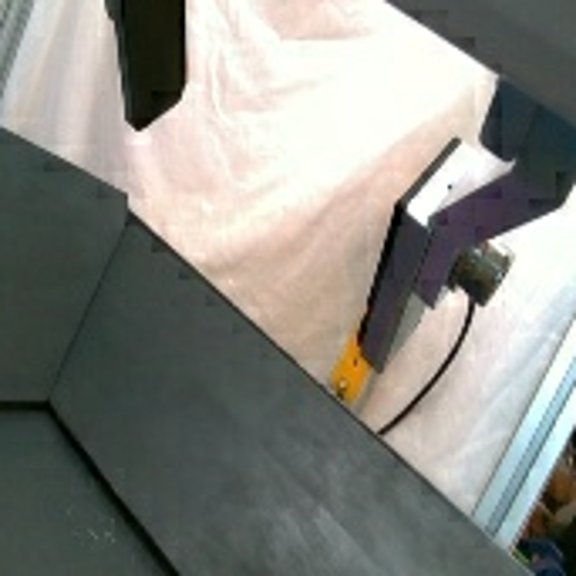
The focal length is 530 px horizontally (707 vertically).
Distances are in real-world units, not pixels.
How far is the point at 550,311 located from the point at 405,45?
27.9cm

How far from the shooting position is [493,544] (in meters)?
0.465

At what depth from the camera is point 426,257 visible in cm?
11.2

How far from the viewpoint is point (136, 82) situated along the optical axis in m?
0.141

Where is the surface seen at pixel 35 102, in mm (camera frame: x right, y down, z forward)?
(-443, -246, 885)

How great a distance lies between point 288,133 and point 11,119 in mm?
545

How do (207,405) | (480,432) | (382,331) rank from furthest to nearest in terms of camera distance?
(480,432)
(207,405)
(382,331)

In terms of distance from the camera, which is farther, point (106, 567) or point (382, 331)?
point (106, 567)

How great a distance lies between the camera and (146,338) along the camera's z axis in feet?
1.783

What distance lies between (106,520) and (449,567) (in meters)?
0.289

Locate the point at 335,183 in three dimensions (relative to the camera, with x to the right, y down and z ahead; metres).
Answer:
(0.054, -0.093, 0.642)

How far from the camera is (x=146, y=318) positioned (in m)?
0.559

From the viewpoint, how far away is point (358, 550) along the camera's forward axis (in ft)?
1.461

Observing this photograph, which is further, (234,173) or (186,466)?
(234,173)

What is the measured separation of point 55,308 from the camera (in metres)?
0.518

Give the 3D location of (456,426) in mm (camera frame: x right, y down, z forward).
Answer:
(174, 108, 570)

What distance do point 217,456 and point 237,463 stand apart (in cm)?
1.9

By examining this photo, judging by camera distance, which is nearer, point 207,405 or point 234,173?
point 207,405

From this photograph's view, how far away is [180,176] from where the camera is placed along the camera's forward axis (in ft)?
2.388

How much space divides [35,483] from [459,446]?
0.415 meters

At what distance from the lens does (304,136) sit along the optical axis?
67.5cm

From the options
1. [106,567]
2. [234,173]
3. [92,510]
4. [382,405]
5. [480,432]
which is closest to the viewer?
[106,567]

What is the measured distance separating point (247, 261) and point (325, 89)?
190mm
